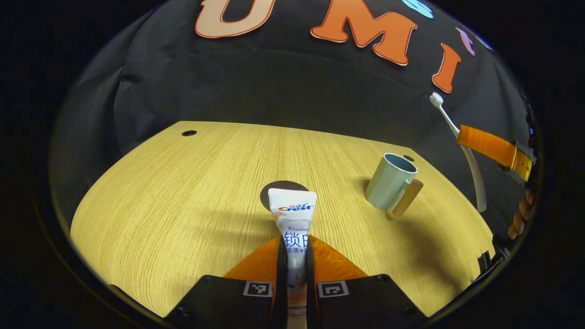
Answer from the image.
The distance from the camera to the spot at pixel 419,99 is 508 millimeters.
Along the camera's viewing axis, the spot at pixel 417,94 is 494 millimeters out.
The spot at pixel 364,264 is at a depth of 173 millimeters.
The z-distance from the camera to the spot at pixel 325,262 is 93 millimeters.
